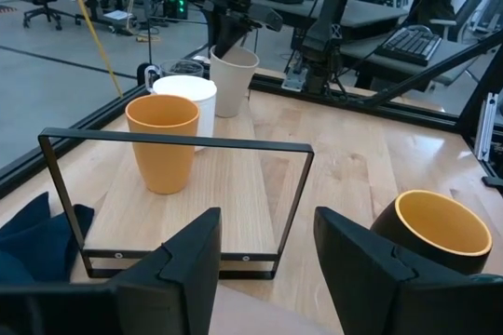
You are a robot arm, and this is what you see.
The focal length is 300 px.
How much do the fingers need to go left or right to get in line with the dark matte mug at <427, 222> (centimetres)? A rough figure will do. Just the number. Positive means right. 20
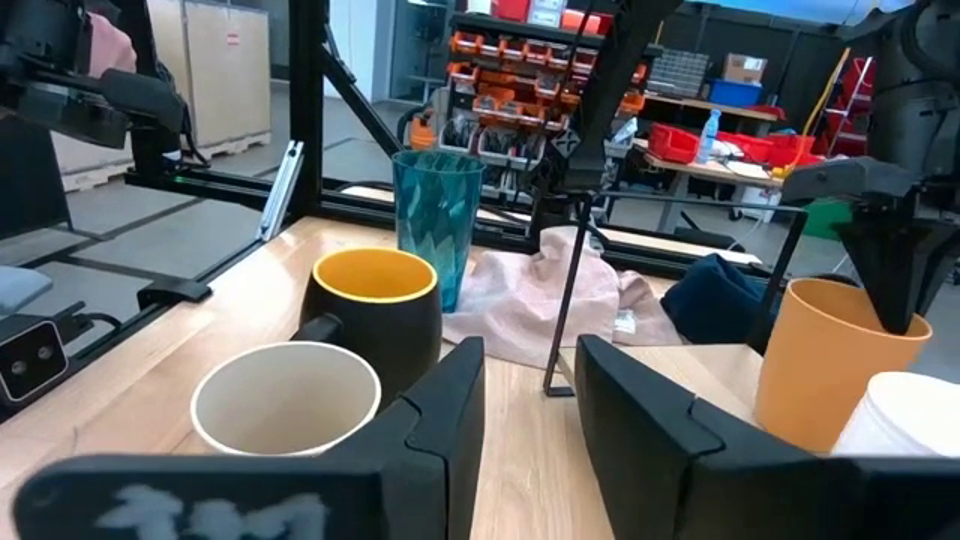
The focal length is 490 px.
How much do the fingers need to go left or right to get in line with the dark matte mug at <362, 312> (centimetres)? A rough figure will do. Just the number. Positive means right. -9
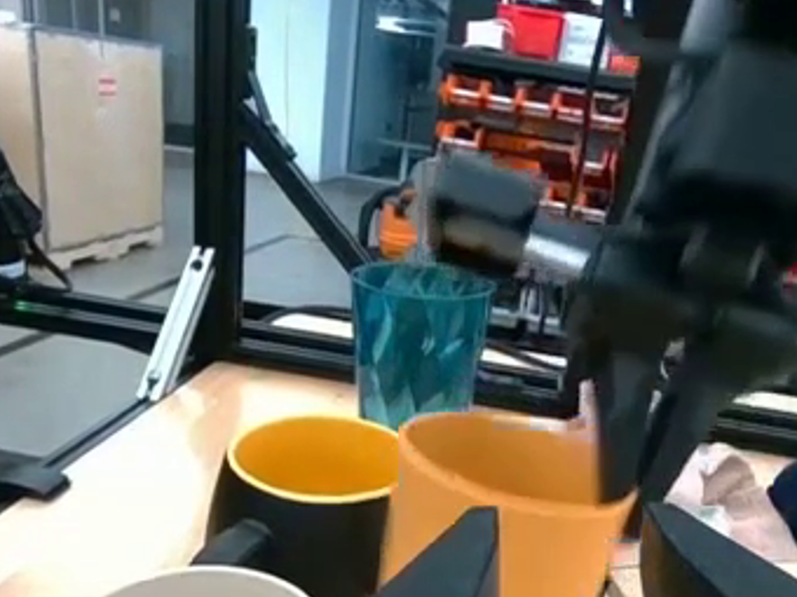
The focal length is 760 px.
How much do the fingers need to go left or right to get in line with the dark matte mug at <308, 469> (centimetres)? A rough figure will do. Just the number. Use signs: + is right. -10
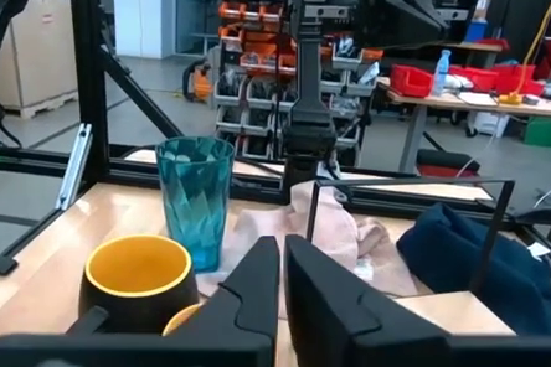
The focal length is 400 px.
How much do the fingers need to go left or right to get in line with the dark matte mug at <140, 282> (centimetres)? A rough figure will do. Just the number. Count right as positive. -10
